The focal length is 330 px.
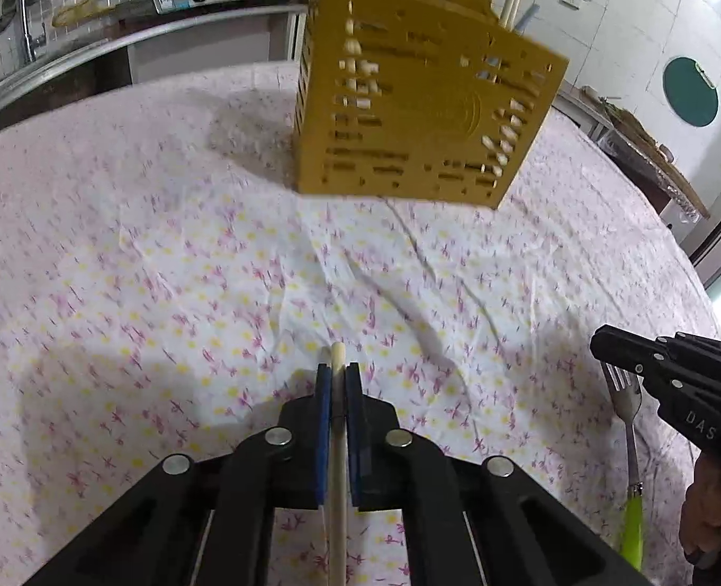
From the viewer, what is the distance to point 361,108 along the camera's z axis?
0.504 feet

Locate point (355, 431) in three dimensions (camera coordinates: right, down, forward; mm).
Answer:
(-1, 37, 82)

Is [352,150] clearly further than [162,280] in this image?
Yes

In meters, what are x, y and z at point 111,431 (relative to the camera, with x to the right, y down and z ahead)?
(-0.100, 0.057, 0.095)

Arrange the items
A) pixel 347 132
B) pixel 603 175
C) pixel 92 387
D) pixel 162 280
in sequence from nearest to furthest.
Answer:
pixel 92 387 < pixel 162 280 < pixel 347 132 < pixel 603 175

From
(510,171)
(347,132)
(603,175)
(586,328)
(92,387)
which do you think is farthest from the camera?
(603,175)

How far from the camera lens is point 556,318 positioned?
182 millimetres

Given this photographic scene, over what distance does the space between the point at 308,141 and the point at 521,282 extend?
0.503 ft

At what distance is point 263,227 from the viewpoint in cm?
16.9

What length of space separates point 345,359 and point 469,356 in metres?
0.062

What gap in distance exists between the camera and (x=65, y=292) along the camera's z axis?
0.118 meters

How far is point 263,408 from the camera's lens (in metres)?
0.119

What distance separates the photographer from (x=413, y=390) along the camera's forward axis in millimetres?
138

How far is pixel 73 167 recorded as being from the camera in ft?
0.545

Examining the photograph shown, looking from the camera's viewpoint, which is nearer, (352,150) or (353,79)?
(353,79)

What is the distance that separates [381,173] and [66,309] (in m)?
0.196

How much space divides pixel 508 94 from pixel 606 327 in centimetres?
15.2

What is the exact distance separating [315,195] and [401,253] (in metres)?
0.065

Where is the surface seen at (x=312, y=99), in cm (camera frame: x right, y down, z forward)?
(-2.3, -9.9, 14.4)

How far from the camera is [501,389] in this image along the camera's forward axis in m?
0.146

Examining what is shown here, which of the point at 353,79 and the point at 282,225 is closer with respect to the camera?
the point at 353,79

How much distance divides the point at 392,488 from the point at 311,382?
6.9cm

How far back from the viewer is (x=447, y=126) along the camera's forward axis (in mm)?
170
